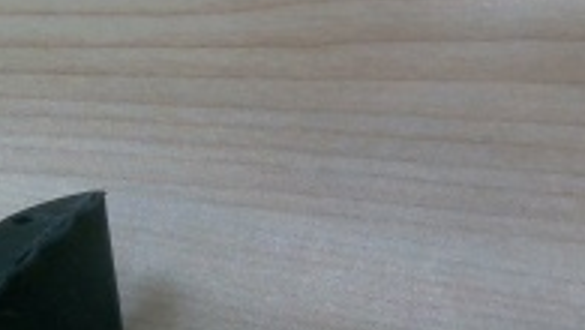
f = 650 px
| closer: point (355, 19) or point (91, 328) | Point (91, 328). |
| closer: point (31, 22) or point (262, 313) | Point (262, 313). |
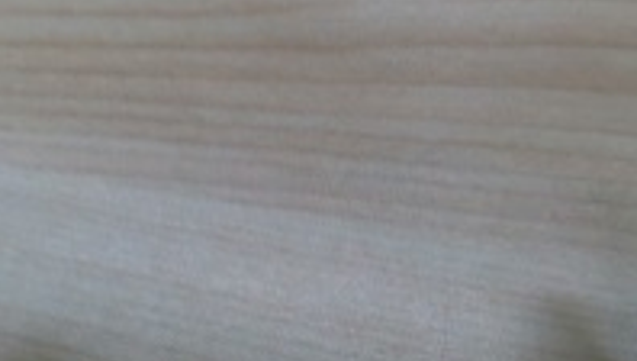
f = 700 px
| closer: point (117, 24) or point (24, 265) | Point (24, 265). |
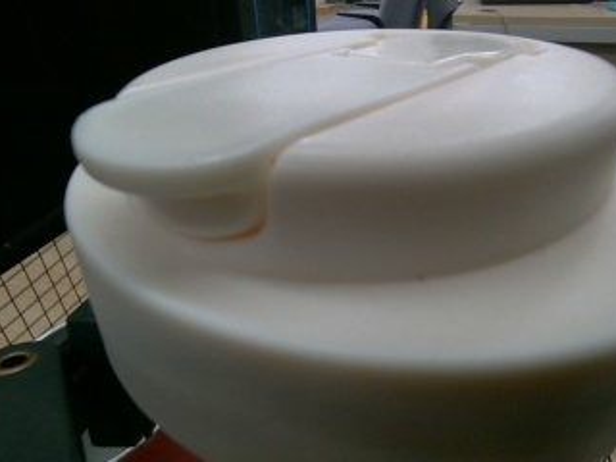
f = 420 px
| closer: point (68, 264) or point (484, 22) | Point (68, 264). |
